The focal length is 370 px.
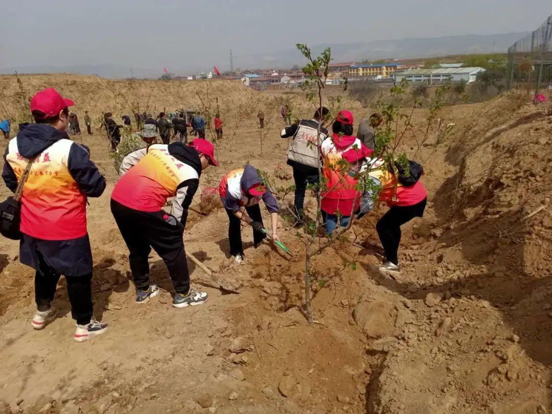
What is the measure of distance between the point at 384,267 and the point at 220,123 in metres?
10.0

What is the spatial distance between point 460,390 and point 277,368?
1.13 m

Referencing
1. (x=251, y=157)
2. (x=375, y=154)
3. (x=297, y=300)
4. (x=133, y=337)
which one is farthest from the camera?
(x=251, y=157)

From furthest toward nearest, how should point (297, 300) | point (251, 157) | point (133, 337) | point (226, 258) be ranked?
point (251, 157), point (226, 258), point (297, 300), point (133, 337)

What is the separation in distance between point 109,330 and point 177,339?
0.58 metres

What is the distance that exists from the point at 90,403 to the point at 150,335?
0.67m

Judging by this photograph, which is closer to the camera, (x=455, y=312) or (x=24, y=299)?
(x=455, y=312)

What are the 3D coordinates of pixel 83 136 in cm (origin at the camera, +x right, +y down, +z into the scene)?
(-910, -332, 1761)

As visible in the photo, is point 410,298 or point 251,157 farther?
point 251,157

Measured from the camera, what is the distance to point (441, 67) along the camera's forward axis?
115 feet

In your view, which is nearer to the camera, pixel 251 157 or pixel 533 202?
pixel 533 202

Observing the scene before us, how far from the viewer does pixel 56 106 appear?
8.03 feet

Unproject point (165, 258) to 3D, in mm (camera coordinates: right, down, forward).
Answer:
(-896, 420, 3016)

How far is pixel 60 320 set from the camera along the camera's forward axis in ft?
10.1

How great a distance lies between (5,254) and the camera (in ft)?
15.0

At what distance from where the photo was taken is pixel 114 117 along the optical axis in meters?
24.2

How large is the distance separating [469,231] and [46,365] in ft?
13.6

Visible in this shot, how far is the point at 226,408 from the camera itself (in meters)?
2.21

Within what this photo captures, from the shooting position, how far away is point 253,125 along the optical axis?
64.9ft

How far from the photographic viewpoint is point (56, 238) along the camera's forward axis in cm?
251

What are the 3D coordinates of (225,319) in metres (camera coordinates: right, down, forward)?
(-0.41, 0.91, 3.01)

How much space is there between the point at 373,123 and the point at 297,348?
196 cm

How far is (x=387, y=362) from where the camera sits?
252cm
